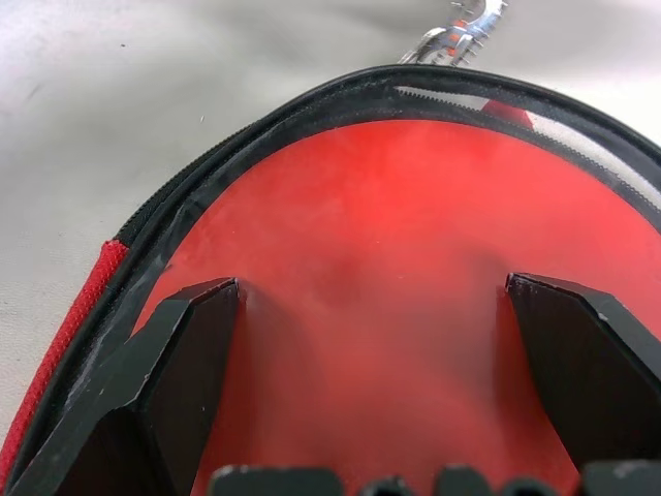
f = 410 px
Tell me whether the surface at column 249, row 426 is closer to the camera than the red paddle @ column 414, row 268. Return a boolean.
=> True
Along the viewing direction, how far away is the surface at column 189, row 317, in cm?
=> 7.4 centimeters
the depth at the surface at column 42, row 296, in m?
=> 0.112 meters
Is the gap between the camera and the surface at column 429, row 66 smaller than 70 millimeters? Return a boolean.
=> False
